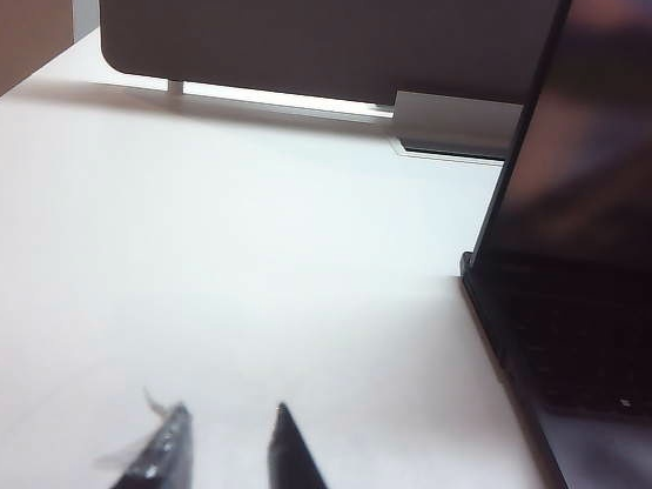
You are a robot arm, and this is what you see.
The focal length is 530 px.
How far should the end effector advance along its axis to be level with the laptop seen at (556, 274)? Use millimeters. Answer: 275mm
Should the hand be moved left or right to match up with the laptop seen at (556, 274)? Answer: Right
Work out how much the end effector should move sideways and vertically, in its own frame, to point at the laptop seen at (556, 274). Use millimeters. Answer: 215mm to the right, 166mm down
